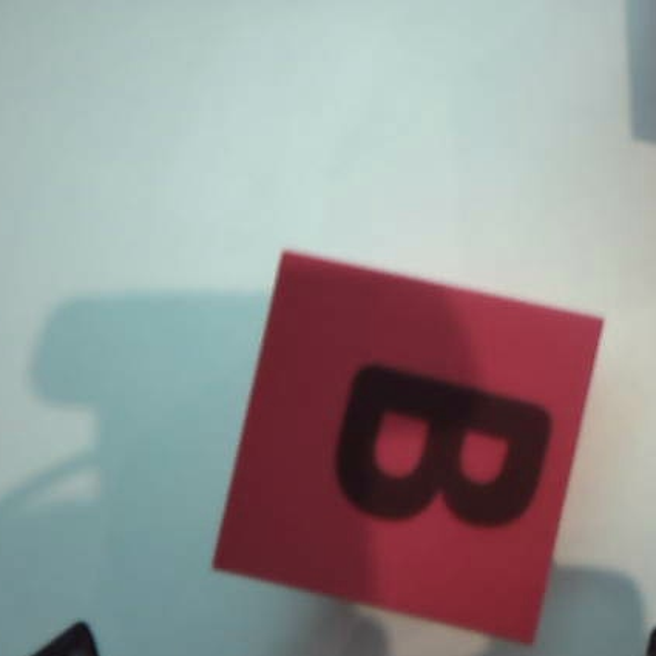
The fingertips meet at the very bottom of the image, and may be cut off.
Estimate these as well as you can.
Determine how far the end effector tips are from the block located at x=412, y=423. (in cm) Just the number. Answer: 3.4
